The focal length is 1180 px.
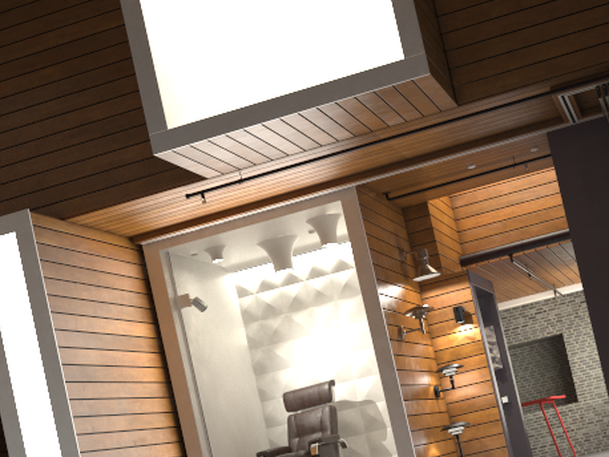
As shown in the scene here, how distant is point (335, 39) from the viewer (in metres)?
9.91

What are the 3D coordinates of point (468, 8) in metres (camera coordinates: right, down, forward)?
(1.20, -1.60, 8.77)

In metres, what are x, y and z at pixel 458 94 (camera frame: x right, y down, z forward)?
(1.12, -0.97, 8.70)

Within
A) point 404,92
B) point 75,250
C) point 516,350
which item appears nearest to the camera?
point 404,92

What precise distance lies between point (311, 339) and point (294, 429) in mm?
999

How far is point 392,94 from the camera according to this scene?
8.12m

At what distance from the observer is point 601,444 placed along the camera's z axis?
1839 centimetres

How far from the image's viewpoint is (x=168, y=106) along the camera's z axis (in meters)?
8.50

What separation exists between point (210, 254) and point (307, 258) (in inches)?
51.5

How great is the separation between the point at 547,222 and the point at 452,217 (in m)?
1.04

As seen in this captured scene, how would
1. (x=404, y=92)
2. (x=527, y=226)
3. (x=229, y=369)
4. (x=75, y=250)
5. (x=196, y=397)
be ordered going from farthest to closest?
(x=527, y=226), (x=229, y=369), (x=196, y=397), (x=75, y=250), (x=404, y=92)

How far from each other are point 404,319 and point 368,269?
0.87m

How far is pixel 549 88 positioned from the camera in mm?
8678

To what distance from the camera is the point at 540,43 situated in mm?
8583

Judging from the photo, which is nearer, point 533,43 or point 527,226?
point 533,43

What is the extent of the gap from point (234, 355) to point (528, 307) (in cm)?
857

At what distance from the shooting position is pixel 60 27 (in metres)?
9.83

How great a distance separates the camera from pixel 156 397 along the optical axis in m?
10.3

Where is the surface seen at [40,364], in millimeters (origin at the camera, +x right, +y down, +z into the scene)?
(-1952, 1022, 8975)

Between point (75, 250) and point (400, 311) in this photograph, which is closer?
point (75, 250)

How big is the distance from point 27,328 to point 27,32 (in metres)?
2.45

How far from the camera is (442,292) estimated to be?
11599 millimetres

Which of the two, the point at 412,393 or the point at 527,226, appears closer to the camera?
the point at 412,393
